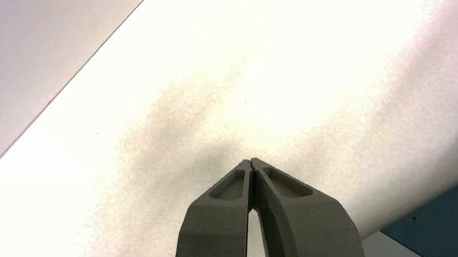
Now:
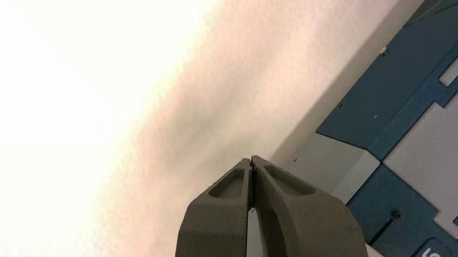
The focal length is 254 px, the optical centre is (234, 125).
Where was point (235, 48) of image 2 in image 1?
out of view
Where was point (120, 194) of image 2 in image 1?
out of view
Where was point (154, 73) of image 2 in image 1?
out of view
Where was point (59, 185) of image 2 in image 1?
out of view
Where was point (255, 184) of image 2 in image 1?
on the gripper
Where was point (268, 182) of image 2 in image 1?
on the gripper
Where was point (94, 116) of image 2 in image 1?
out of view
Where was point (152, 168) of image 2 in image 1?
out of view
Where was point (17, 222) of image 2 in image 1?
out of view
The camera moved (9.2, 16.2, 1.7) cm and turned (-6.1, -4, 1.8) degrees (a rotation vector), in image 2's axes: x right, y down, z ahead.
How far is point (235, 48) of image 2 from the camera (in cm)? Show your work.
In image 1: out of view, so can't triangulate
Depth by eye ≈ 18.5 cm
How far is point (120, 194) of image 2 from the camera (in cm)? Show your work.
In image 1: out of view, so can't triangulate
Depth by eye ≈ 19.3 cm
